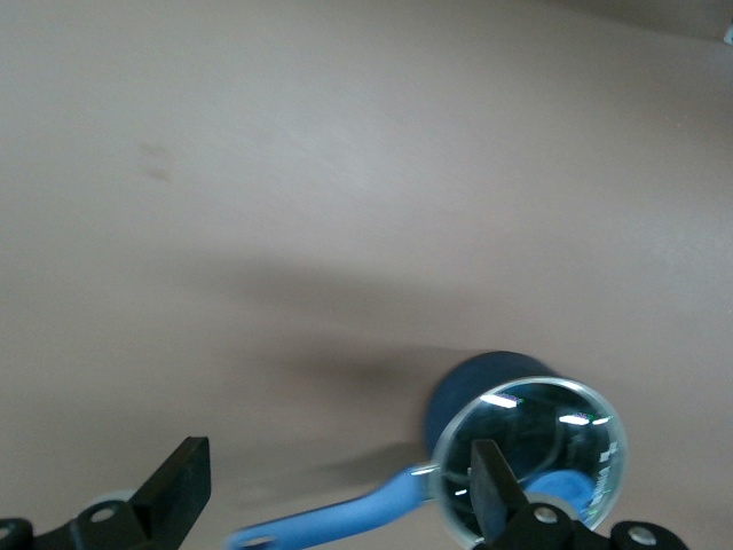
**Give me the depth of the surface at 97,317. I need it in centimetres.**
41.2

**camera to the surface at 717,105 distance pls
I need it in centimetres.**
43.2

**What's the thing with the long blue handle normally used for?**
It's a cooking pot, normally used for heating or cooking food on a stove.

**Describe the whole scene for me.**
The view is mostly a plain beige-grey surface with soft shadows across it. Near the bottom right is a dark blue pot with a blue handle and a glass lid that reflects overhead lights. Two black gripper fingers come in from the bottom edge, one of them in front of the lid.

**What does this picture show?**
A dark blue pot with a glass lid and a long blue handle sits on a plain beige-grey surface, with black gripper fingers in the foreground.

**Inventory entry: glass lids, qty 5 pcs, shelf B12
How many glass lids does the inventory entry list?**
The entry lists 5 pcs of glass lids.

